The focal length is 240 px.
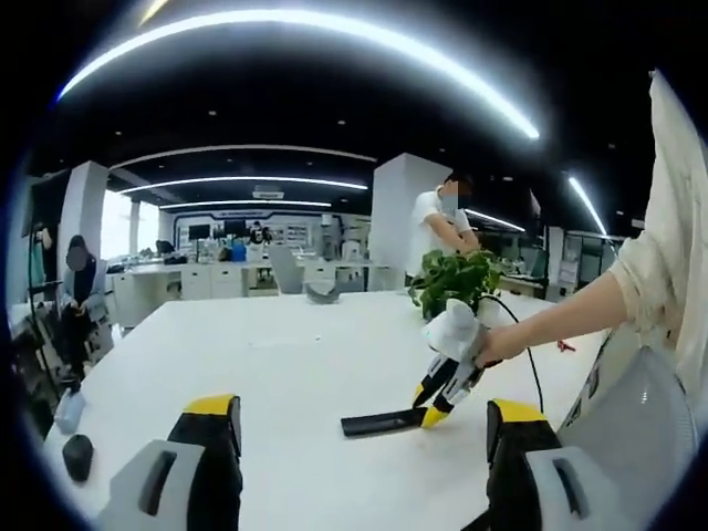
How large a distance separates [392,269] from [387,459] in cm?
297.0

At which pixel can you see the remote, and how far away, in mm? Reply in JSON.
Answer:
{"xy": [379, 423], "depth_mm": 322}

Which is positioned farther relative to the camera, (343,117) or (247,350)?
(343,117)

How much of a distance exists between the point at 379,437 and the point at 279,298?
3.122ft

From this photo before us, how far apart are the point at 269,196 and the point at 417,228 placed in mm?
4072

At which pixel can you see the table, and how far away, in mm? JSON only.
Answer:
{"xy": [277, 354], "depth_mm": 548}

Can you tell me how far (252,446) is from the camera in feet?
0.820

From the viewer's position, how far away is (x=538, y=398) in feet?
1.167

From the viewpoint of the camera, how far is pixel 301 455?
25.3cm

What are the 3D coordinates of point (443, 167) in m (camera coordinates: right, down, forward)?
(1.098, -1.727, 2.988)

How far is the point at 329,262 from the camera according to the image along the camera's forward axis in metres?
2.872

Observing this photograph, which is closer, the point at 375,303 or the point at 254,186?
the point at 375,303

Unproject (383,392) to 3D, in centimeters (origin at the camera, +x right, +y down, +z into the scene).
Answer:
(3.1, 20.9, 42.9)

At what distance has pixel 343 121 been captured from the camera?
7.447ft

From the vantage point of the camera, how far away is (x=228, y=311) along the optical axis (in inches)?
32.95

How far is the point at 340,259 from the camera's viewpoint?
345.1cm

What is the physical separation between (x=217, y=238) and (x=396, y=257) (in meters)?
3.807

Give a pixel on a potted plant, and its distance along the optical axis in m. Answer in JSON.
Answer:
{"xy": [451, 282], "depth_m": 0.804}

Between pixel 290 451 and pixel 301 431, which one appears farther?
pixel 301 431

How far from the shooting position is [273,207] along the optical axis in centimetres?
471.9
